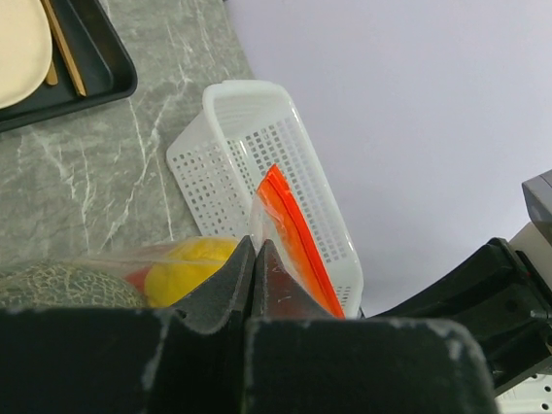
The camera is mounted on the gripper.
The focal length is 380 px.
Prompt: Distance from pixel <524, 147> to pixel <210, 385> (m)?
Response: 0.794 m

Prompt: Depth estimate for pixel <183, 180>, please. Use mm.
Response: 446 mm

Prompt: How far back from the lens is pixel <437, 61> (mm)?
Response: 695 mm

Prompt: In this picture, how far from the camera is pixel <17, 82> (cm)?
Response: 30.9 cm

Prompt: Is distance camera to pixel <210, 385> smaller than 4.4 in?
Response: yep

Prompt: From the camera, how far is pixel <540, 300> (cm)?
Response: 21.2 cm

